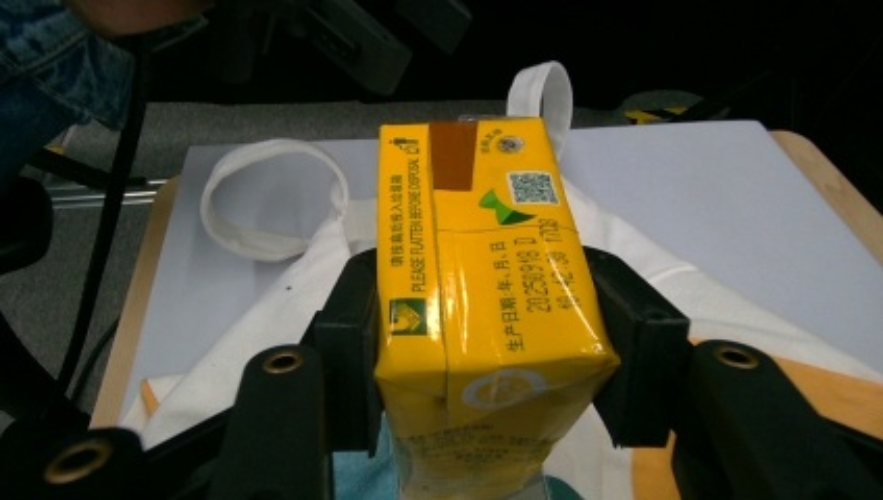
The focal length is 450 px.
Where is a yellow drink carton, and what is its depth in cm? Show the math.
Position in the image: (498, 361)
Edge pixels: (382, 308), (598, 308)
Span in pixels = 598 - 382 = 216 px
Physical span: about 3.5 cm
Distance = focal length * physical span / span in pixels = 450 * 3.5 / 216 = 7.3 cm
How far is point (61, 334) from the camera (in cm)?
100.4
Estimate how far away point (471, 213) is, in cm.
8.4
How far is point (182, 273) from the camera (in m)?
0.291
